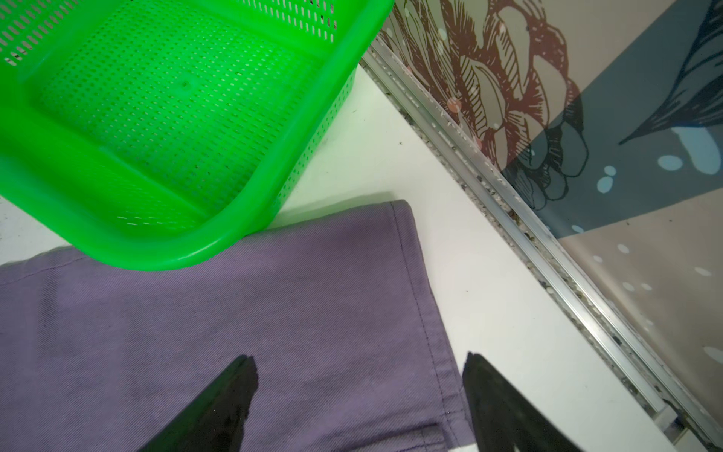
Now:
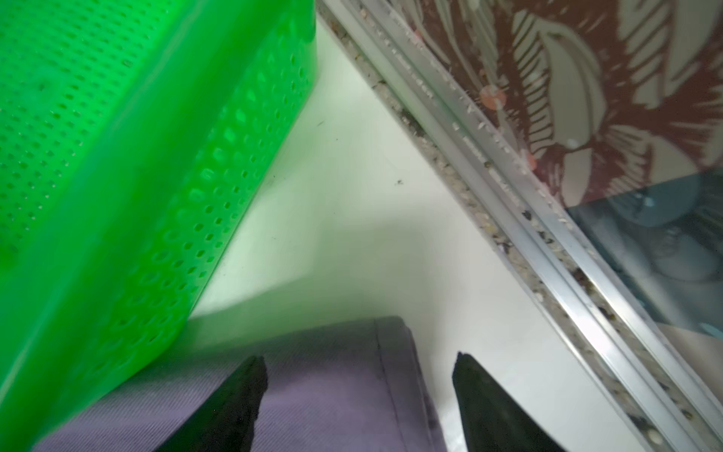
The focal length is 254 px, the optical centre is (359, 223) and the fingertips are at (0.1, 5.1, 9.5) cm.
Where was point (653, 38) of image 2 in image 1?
[513, 67]
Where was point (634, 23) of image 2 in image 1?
[505, 61]
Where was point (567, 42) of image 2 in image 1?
[484, 70]
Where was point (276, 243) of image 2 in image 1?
[328, 175]
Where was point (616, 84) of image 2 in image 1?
[506, 89]
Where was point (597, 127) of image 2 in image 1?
[504, 114]
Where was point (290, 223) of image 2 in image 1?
[336, 165]
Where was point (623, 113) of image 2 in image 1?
[511, 104]
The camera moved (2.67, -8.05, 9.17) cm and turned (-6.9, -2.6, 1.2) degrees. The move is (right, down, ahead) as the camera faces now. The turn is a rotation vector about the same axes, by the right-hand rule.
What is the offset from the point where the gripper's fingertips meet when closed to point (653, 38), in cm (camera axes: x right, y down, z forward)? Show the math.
Match in image 1: (513, 67)
Lens distortion: small
Corrected for the turn = (513, 67) rotated by (6.9, 2.6, -1.2) degrees = (540, 11)
Shift in x = 540 - 653 = -113 px
Pixels from centre = 540 - 359 = 181 px
Depth = (focal length * move right - pixels from centre * move ahead) / shift = (254 * 2.67 - 181 * 9.17) / (-113) = (678.18 - 1659.77) / (-113) = -981.59 / (-113) = 8.7 cm
Right of the camera ≈ 10.2 cm
Down from the camera ≈ -5.9 cm
Offset = (right, down, depth) - fingertips = (10.2, -5.9, 8.7) - (0.1, 5.1, 9.5) = (10.1, -11.0, -0.8) cm
Between the fingers? no
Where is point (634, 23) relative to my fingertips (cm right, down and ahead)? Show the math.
Match in image 1: (505, 61)
Lens distortion: small
Corrected for the turn = (505, 61) rotated by (6.9, 2.6, -1.2) degrees = (531, 5)
Shift in x = 531 - 634 = -103 px
Pixels from centre = 531 - 359 = 172 px
Depth = (focal length * move right - pixels from centre * move ahead) / shift = (254 * 2.67 - 172 * 9.17) / (-103) = (678.18 - 1577.24) / (-103) = -899.06 / (-103) = 8.7 cm
Right of the camera ≈ 9.5 cm
Down from the camera ≈ -6.5 cm
Offset = (right, down, depth) - fingertips = (9.5, -6.5, 8.7) - (0.1, 5.1, 9.5) = (9.4, -11.6, -0.8) cm
Between the fingers? no
